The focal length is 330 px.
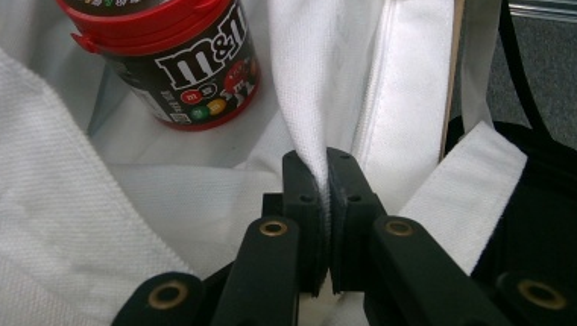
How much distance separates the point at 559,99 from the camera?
94.3cm

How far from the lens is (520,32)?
1059 millimetres

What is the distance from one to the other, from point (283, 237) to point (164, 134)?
0.403ft

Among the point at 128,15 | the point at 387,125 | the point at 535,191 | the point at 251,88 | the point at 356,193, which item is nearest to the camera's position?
the point at 356,193

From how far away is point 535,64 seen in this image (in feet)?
3.281

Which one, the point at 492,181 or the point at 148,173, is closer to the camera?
the point at 492,181

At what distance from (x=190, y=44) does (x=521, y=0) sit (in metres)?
1.388

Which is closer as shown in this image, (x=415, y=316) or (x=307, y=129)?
(x=415, y=316)

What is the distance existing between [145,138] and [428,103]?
0.453 feet

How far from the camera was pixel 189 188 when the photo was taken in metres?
0.142

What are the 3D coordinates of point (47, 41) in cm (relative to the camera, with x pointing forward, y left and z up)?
(16.5, 12.4, 6.3)

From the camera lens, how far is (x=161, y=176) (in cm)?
14.8

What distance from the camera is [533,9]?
1092 mm

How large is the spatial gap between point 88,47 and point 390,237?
118mm

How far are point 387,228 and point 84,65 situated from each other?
0.181 metres

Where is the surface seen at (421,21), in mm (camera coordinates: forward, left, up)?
(154, -62, 66)

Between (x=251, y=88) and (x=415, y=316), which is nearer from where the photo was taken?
(x=415, y=316)

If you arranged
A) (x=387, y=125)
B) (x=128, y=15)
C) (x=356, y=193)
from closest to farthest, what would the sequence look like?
(x=356, y=193) < (x=128, y=15) < (x=387, y=125)

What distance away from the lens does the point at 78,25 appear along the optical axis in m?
0.110

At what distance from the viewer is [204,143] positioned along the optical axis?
16.6 centimetres

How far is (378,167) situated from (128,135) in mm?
128

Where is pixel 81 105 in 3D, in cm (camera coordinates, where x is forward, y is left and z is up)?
(17.5, 11.2, 3.1)

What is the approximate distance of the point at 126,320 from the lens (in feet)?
0.165
